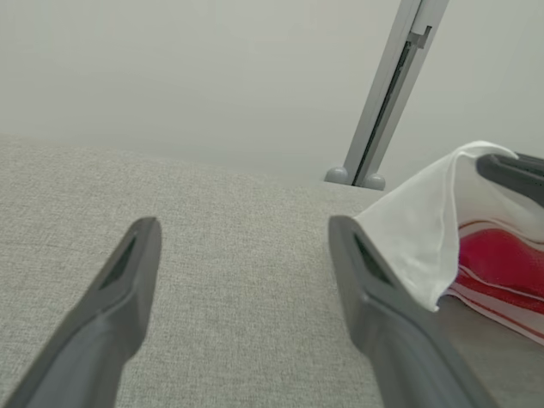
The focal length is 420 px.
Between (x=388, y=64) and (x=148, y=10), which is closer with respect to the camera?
(x=148, y=10)

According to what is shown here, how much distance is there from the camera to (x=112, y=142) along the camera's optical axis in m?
0.71

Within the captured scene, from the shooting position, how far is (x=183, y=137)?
719 mm

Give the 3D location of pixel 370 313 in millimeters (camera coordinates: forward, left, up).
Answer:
(79, -18, -20)

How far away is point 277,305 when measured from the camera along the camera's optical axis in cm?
25.4

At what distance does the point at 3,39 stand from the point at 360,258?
729mm

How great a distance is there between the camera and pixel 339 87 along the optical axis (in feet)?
2.26

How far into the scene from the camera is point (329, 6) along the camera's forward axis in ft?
2.05

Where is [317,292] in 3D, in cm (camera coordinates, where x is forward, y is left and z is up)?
(27.2, -2.9, -5.7)

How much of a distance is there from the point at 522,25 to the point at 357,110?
27.8cm

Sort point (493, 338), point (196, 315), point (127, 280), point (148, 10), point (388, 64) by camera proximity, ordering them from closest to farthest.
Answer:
point (127, 280), point (196, 315), point (493, 338), point (148, 10), point (388, 64)

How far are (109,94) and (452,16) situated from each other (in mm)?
551

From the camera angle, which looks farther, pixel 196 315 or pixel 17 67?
pixel 17 67

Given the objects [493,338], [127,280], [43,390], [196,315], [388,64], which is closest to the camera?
[43,390]

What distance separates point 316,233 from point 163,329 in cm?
15.2

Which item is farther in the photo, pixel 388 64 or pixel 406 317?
pixel 388 64

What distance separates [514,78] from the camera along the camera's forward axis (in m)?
0.70

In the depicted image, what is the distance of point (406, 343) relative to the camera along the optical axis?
7.2 cm

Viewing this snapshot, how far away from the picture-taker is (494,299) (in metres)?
0.28

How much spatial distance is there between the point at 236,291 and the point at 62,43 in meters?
0.56

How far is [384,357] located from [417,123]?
716 millimetres

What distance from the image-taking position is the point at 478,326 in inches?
10.91

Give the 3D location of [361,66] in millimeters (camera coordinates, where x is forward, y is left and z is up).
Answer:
(675, -143, 220)
